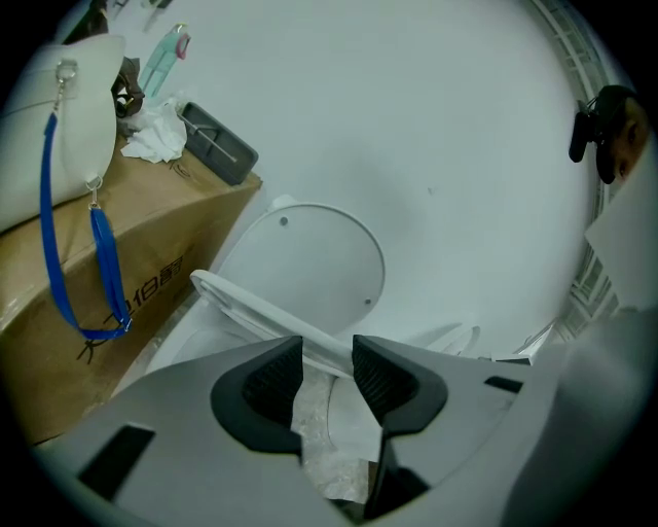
depth from camera for the raised lid at pixel column 309, row 269
(Unit: inches) Roughly is fine. -> 14 inches.
Calculate the distance from the raised lid at pixel column 309, row 269 to point column 233, row 362. (Unit: inches) Roughly is fine. -> 11 inches.
Point column 346, row 319 and point column 301, row 156: distance (inches)? Roughly is fine. -> 20 inches.
From where the camera sits, does point column 346, row 319 lie nearer than point column 233, row 362? True or false? -> False.
I'm trying to figure out if point column 395, row 145 or point column 199, row 327 is closer to the camera. Which? -> Point column 199, row 327.
